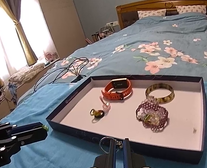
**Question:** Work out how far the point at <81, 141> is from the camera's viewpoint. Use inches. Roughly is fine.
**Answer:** Around 9in.

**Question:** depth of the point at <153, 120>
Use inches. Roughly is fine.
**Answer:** Around 9in.

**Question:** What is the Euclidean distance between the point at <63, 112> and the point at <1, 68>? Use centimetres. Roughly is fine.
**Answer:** Around 241cm.

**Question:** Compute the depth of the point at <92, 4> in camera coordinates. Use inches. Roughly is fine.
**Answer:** Around 99in.

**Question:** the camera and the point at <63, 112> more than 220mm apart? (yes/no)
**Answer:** Yes.

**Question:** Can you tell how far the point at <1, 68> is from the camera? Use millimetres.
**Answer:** Around 2010mm.

